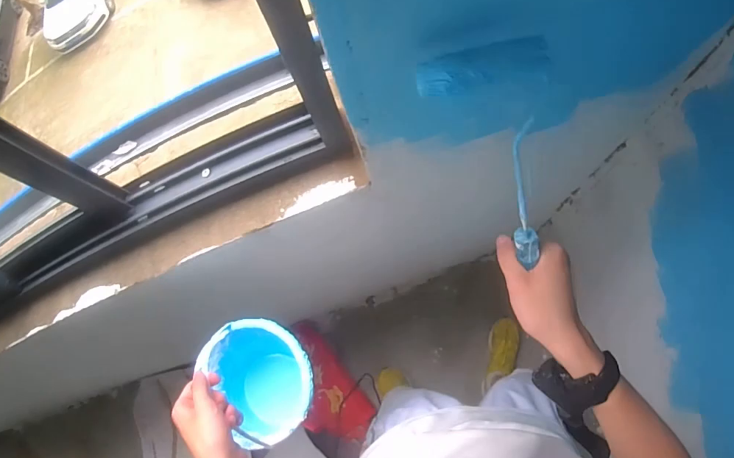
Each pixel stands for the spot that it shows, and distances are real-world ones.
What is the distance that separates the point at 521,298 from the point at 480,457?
0.543 feet

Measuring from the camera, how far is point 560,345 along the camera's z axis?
0.401 m

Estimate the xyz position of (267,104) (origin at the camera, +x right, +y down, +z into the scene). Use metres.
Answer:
(-0.152, -0.187, 0.653)

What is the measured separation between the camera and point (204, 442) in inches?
15.74

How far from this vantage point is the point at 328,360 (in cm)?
160.7

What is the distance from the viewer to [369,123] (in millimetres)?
423

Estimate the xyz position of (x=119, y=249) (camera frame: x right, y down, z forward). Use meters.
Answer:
(-0.375, 0.026, 0.608)

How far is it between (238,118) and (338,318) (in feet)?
3.767

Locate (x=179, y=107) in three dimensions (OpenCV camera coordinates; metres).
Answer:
(-0.307, -0.197, 0.671)

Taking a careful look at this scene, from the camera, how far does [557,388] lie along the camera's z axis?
1.434 feet

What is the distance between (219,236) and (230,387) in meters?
0.251

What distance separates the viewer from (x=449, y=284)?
1.627 m

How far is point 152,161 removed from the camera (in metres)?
0.660

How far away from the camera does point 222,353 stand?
0.641 m

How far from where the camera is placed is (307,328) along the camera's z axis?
1680mm
